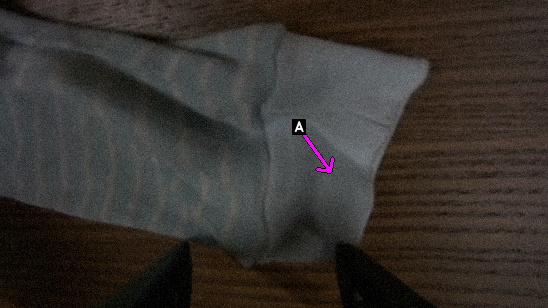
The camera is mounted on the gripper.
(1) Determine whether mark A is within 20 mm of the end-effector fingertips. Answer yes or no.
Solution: No
